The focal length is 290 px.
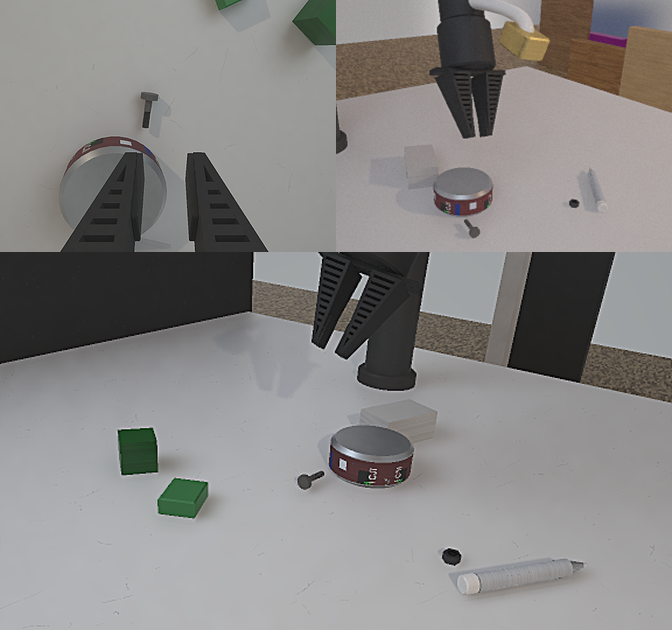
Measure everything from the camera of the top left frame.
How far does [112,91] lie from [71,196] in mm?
89

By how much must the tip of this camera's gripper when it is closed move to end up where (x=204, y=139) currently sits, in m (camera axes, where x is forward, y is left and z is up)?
(0.149, -0.035, 0.004)

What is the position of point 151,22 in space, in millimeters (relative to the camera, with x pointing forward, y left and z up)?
(228, 14, 83)

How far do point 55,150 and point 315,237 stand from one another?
290 mm

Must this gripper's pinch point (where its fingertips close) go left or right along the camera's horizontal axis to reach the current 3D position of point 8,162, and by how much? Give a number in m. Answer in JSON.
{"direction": "left", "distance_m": 0.131}

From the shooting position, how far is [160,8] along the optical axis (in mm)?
227

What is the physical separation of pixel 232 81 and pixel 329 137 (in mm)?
122

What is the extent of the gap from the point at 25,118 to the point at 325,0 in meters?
0.255

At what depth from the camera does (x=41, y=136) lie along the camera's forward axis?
23.5 centimetres

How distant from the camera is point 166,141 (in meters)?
0.257

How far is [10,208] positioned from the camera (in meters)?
0.246

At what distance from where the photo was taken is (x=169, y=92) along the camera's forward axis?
246mm

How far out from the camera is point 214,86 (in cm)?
25.2

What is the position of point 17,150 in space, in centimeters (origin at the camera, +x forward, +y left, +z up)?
(23.5, 12.4, -2.1)

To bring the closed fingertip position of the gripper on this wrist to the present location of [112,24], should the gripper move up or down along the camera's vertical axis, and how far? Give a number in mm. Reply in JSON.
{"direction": "up", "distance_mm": 96}

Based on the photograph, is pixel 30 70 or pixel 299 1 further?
pixel 299 1

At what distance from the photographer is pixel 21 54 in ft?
0.712

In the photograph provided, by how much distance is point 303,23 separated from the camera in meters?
0.240

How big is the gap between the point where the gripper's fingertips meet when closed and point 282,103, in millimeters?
192

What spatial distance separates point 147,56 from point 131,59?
0.046ft

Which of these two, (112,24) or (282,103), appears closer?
(112,24)

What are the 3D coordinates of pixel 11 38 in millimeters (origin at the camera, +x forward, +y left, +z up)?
(213, 117, 65)

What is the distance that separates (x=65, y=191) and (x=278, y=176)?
0.662 feet

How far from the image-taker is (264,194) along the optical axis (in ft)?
0.955
